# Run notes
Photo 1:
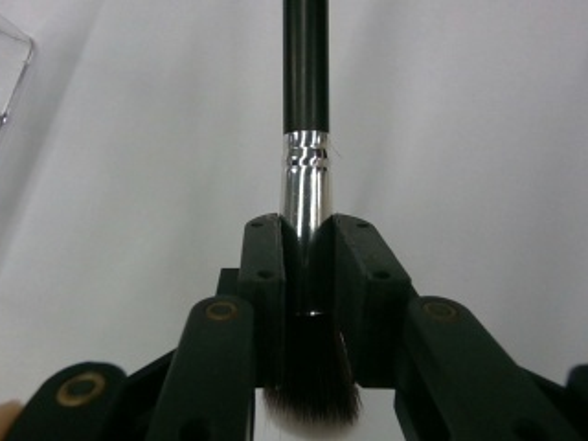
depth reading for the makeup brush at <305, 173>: 0.086 metres.
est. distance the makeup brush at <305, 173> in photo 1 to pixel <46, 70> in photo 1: 0.176 metres.
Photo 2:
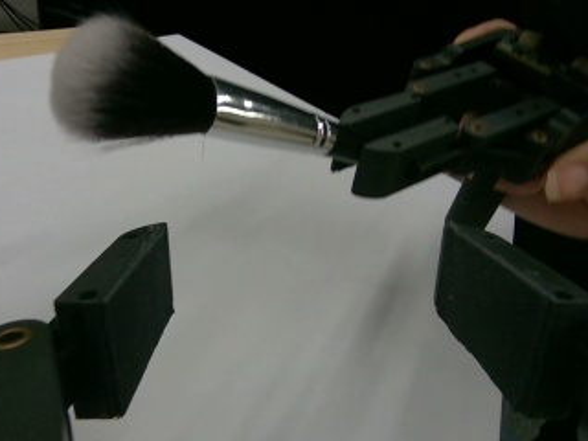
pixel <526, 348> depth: 0.072 metres.
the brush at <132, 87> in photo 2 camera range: 0.076 metres.
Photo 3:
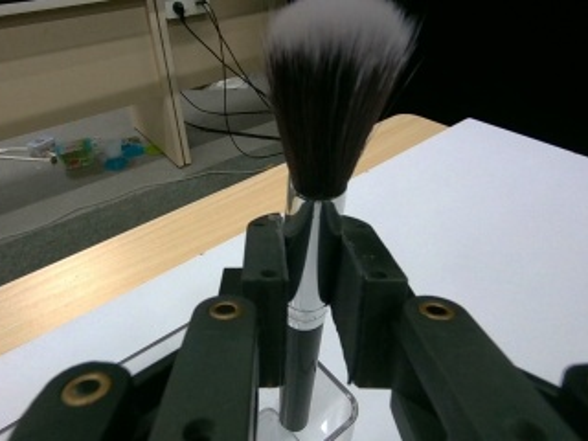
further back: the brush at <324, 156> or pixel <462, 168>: Pixel <462, 168>.
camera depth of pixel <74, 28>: 1.256 metres.
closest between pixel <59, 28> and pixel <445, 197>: Pixel <445, 197>.
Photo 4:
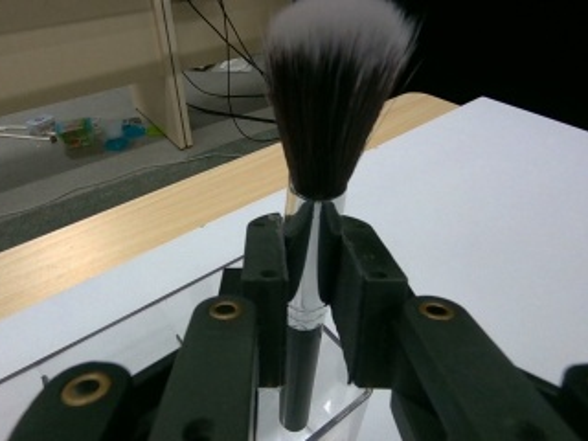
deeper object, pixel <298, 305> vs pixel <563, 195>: Pixel <563, 195>.
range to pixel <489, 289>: 0.273 metres.
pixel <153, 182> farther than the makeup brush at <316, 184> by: 1.510 metres.
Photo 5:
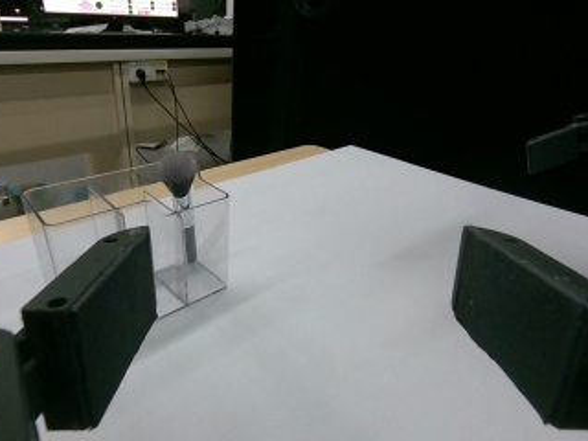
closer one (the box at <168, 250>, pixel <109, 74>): The box at <168, 250>.
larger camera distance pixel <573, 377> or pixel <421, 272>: Pixel <421, 272>.
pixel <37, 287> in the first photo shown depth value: 0.182 metres.
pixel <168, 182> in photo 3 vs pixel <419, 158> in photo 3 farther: Pixel <168, 182> in photo 3.
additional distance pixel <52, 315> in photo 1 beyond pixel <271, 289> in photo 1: 0.109 metres.
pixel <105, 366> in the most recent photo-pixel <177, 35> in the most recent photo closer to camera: Pixel <105, 366> in the most recent photo.
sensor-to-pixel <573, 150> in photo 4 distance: 0.400 metres.
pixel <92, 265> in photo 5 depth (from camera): 0.075 metres.
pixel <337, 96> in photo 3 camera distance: 0.076 metres.
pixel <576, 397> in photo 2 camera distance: 0.072 metres.
